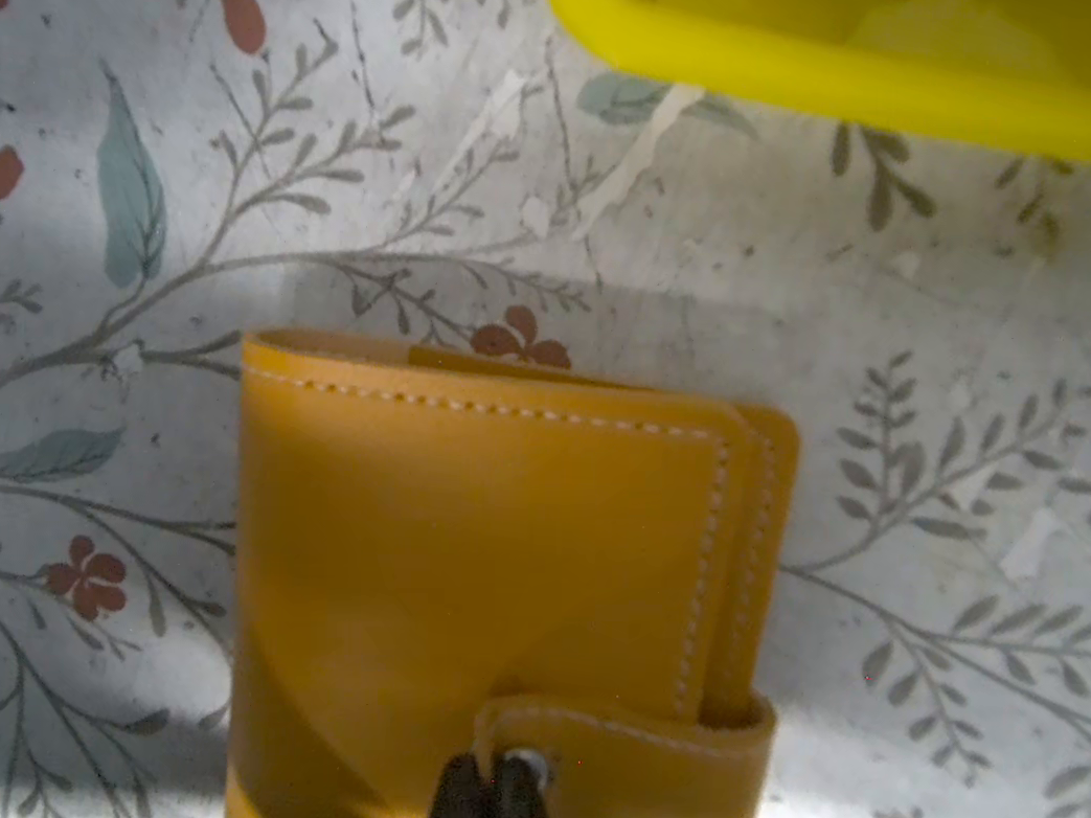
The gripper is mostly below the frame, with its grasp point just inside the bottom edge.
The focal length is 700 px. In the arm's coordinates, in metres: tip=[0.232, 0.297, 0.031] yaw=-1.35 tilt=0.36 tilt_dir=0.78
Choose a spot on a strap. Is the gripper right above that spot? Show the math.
Strap: pixel (657, 785)
Where the gripper would land: (515, 697)
Gap right in the picture ≈ 0.023 m
Gap up in the picture ≈ 0.000 m
Picture right, in the arm's axes = (cos(yaw), sin(yaw)) = (cos(-1.35), sin(-1.35)) = (0.219, -0.976)
Picture up, in the arm's axes = (-sin(yaw), cos(yaw)) = (0.976, 0.219)
Move = gap right × picture right + gap up × picture up = 0.023 × (0.219, -0.976) + 0.000 × (0.976, 0.219) = (0.005, -0.022) m
Goal = tip + move = (0.232, 0.297) + (0.005, -0.022) = (0.237, 0.275) m
Distance to move = √(0.005² + (-0.022)²) = 0.023 m
Lined up (within 0.02 m)? 0.023 ≥ 0.02, so no
